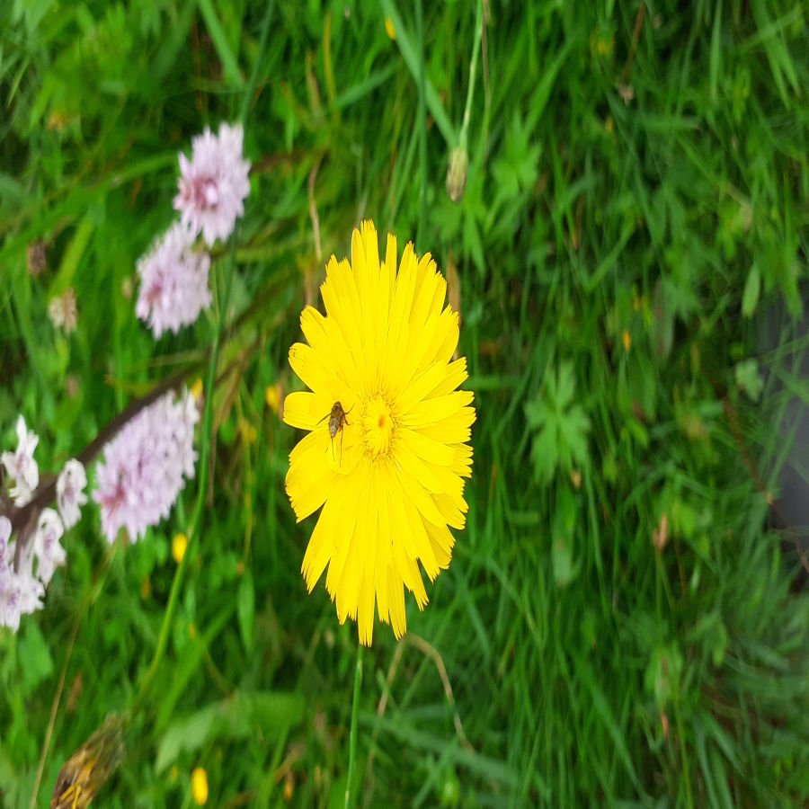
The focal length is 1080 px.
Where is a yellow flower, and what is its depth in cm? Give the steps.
Position in the image: (381, 430)
Opposite edges: (370, 225), (370, 642)
Size in pixels = 642 − 225 = 417 px
True size ≈ 4.2 cm
Distance = focal length × true size / size in pixels = 1080 × 4.2 / 417 = 10.9 cm
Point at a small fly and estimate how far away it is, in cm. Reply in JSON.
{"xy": [337, 425], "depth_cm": 10.9}
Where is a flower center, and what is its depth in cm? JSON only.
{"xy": [377, 426], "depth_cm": 10.7}
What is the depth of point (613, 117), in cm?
14.7
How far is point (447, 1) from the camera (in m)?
0.140
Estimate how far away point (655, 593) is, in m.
0.154
